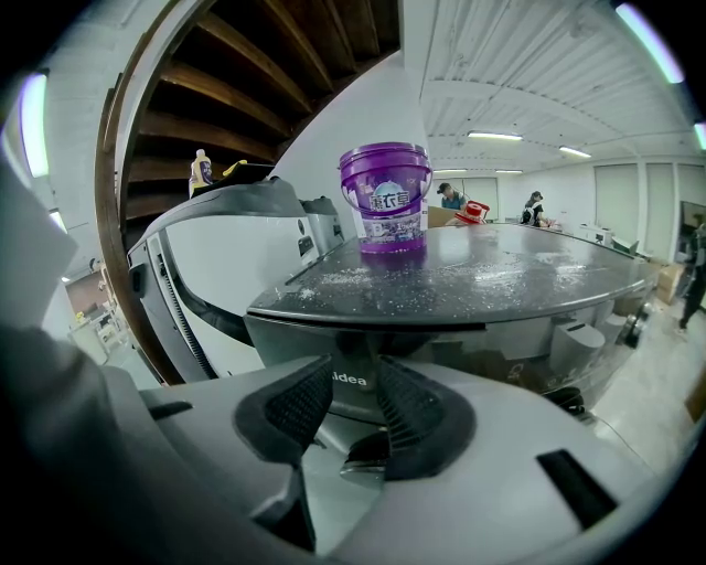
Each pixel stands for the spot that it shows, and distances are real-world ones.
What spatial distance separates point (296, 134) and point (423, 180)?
1731mm

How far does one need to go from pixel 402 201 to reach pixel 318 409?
10.66 inches

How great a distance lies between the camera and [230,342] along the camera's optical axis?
35.6 centimetres

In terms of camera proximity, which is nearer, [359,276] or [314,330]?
[314,330]

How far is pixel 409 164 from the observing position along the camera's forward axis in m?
0.218

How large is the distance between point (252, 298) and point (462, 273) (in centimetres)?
41.3

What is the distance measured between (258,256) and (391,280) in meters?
0.331

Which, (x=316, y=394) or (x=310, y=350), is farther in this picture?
(x=310, y=350)

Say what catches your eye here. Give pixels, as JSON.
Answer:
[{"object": "washing machine", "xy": [473, 289]}]

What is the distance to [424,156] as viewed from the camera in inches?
8.86

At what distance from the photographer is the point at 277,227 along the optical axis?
0.406 meters

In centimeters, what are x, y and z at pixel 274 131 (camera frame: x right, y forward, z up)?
(-71.3, 109.3, 128.1)

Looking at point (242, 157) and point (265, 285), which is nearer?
point (265, 285)

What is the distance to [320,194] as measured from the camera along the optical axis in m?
1.429

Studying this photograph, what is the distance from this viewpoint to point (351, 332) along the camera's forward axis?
0.118 m

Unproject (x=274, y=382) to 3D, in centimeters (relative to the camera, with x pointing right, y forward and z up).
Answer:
(-3.8, 6.7, -4.9)

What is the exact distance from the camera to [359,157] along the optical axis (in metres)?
0.224

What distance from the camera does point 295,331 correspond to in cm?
13.1
